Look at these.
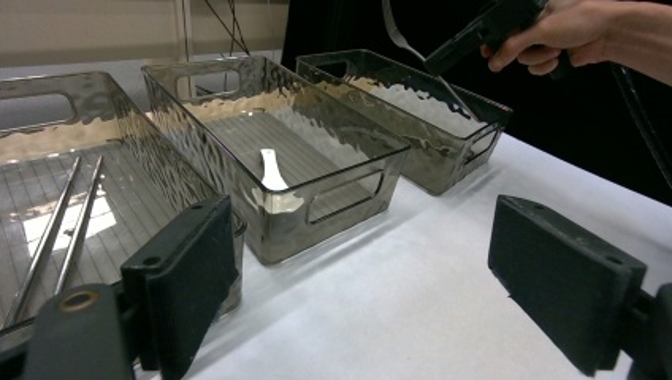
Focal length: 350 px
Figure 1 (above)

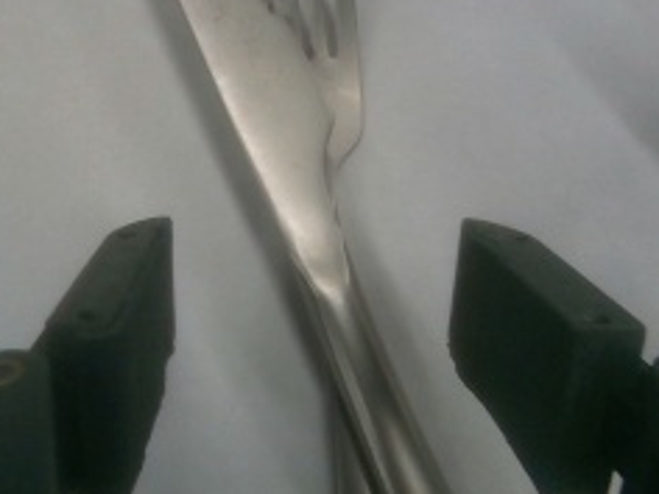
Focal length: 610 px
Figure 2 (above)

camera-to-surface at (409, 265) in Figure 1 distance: 30.1 cm
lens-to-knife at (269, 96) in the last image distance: 13.3 cm
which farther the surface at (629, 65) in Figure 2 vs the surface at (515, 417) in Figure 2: the surface at (629, 65) in Figure 2
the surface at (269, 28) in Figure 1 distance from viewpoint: 132.4 cm
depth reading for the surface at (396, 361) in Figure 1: 22.9 cm
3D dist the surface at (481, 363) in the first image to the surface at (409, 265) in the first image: 9.1 cm
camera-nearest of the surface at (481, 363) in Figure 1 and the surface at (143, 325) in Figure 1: the surface at (143, 325) in Figure 1
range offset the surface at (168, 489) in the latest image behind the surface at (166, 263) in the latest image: 3.0 cm
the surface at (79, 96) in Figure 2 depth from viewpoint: 13.5 cm
